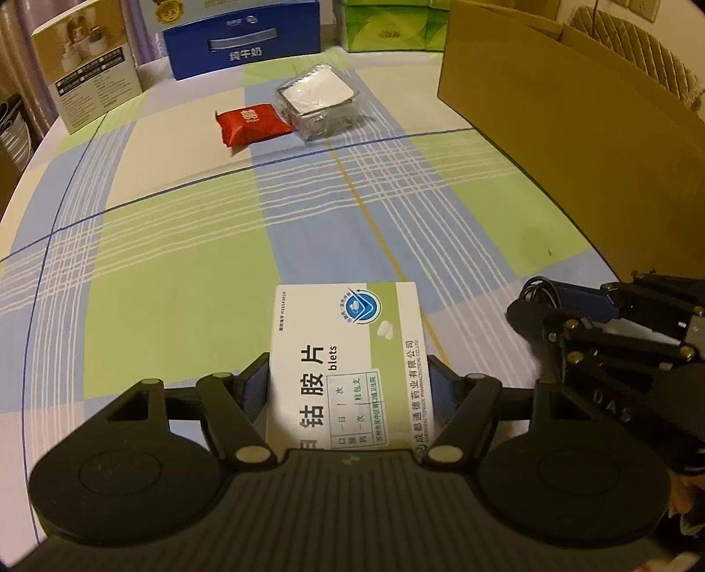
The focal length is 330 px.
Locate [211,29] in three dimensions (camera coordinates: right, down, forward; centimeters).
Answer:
(-19.1, -34.8, 32.3)

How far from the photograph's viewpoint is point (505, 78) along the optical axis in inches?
9.00

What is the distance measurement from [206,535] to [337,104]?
0.979 feet

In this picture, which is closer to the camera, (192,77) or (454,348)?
(454,348)

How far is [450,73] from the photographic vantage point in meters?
0.29

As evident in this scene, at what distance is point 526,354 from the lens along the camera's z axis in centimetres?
16.9

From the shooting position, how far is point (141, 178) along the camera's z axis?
0.25 metres

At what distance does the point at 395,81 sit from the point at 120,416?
0.42m

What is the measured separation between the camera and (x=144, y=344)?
167mm

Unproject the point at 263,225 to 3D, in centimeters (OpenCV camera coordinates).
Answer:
(-6.0, -3.9, 22.0)

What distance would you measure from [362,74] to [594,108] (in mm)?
293

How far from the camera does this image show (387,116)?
0.993 ft

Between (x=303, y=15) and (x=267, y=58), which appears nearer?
(x=303, y=15)

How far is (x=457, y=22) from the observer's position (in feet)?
0.79

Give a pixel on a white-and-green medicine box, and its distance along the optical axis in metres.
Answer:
[348, 365], 0.135 metres

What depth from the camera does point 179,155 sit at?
0.27 m
